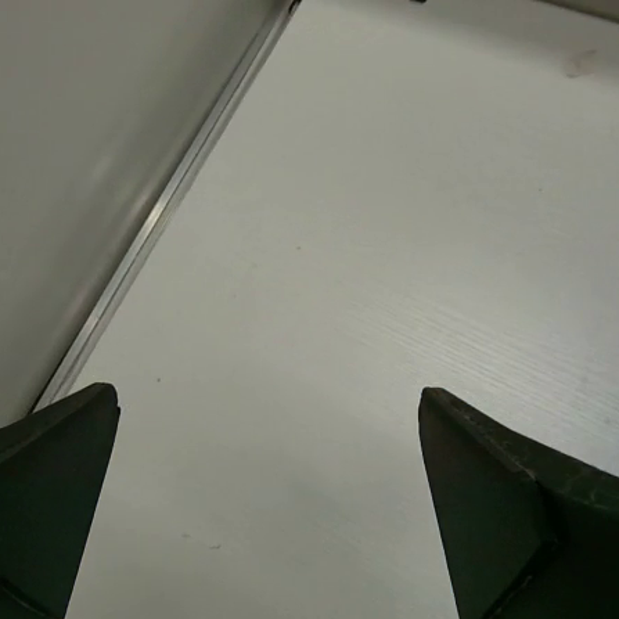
lateral correction for the wall foot strip at (164,213): Left
forward TCP travel left to the wall foot strip at (164,213): 334 mm
